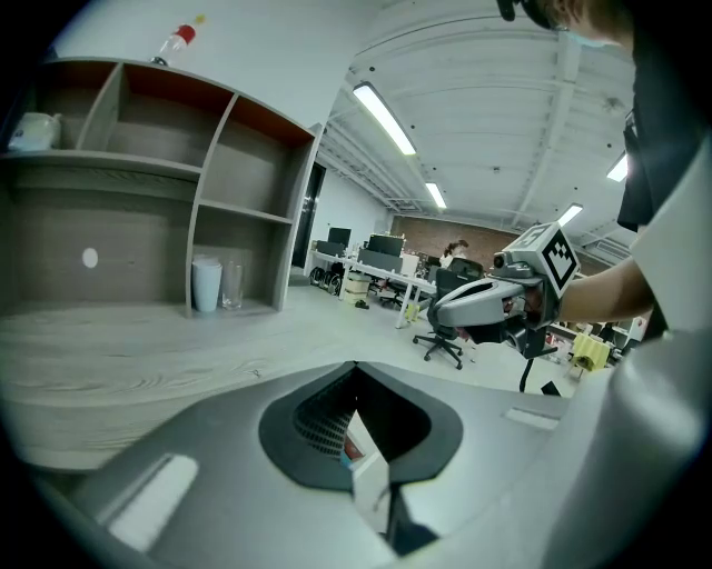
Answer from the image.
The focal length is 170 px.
Q1. The spot at pixel x=493, y=188 from the spot at pixel x=364, y=346, distance? Answer in metres. Digits only.
A1. 3.72

Q2. distance from camera to the spot at pixel x=280, y=248? Answer in metres. Digits only.
A2. 0.49

Q3. How distant is the spot at pixel x=274, y=201 from the spot at pixel x=316, y=177? Answer in metres. Digits only.
A3. 3.53

Q4. Estimate how far from the lens the spot at pixel x=274, y=201 is. Answer in metres. Digits only.
A4. 0.49

Q5. Is the spot at pixel x=335, y=327 nearer to the camera than the spot at pixel x=330, y=145, or the other way round?
A5. spot at pixel x=335, y=327

Q6. Am I right that the spot at pixel x=316, y=177 is closer to the camera than the spot at pixel x=493, y=188, or not? Reply YES or NO.
A6. NO.

Q7. Does the spot at pixel x=364, y=346 sit beyond the 3 m mark from the camera? Reply YES or NO.
A7. NO.

